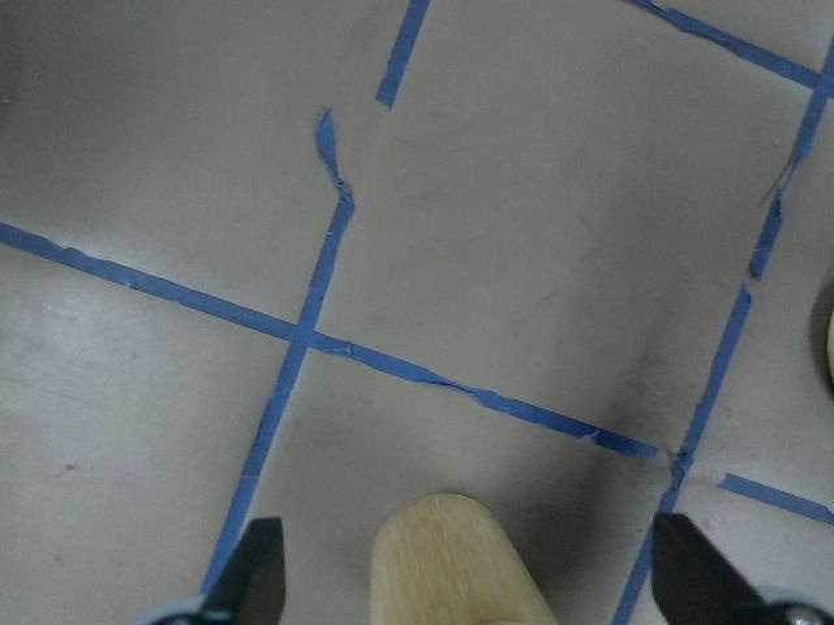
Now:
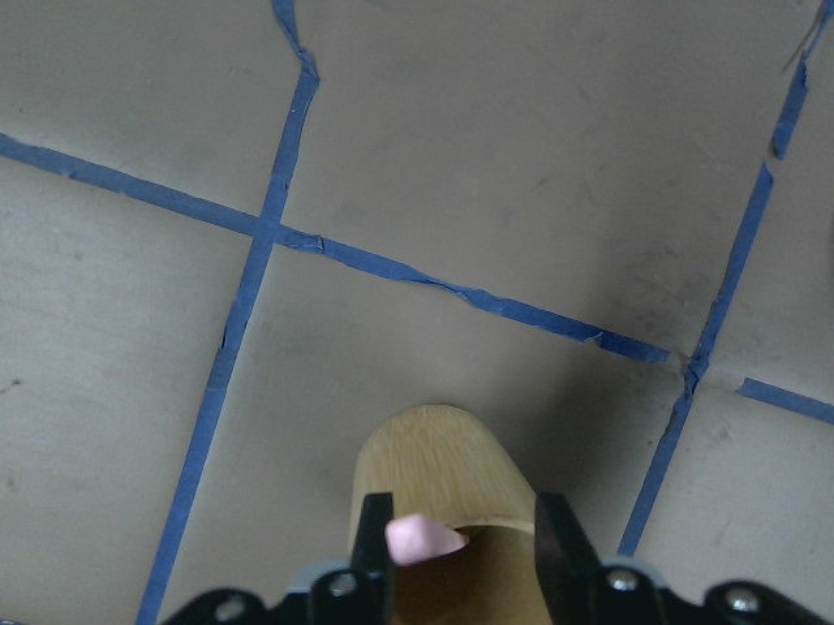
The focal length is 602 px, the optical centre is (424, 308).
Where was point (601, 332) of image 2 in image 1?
[597, 430]
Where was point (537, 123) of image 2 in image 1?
[543, 246]
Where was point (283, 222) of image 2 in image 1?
[317, 328]
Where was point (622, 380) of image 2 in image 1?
[615, 474]
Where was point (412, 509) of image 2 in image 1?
[433, 609]
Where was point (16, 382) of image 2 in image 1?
[70, 467]
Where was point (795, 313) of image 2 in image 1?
[771, 416]
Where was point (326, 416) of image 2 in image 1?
[348, 502]
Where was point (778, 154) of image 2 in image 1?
[756, 275]
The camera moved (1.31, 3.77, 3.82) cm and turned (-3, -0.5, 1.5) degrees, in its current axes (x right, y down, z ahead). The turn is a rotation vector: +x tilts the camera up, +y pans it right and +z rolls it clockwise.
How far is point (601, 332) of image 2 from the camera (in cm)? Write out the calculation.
Same point in image 1: (597, 430)
Lens distortion: small
Corrected for the turn = (597, 430) rotated by (3, 0.5, -1.5) degrees = (604, 393)
Parallax in y = 393 - 332 = 61 px
Pixels from centre = 393 - 308 = 85 px
Depth = (focal length * move down - pixels from centre * move ahead) / parallax = (602 * 3.77 - 85 * 3.82) / 61 = (2269.54 - 324.7) / 61 = 1944.84 / 61 = 31.9 cm
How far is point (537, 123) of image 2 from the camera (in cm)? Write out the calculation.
Same point in image 1: (543, 246)
Lens distortion: small
Corrected for the turn = (543, 246) rotated by (3, 0.5, -1.5) degrees = (547, 211)
Parallax in y = 211 - 123 = 88 px
Pixels from centre = 211 - 308 = -97 px
Depth = (focal length * move down - pixels from centre * move ahead) / parallax = (602 * 3.77 - (-97) * 3.82) / 88 = (2269.54 - (-370.54)) / 88 = 2640.08 / 88 = 30.0 cm
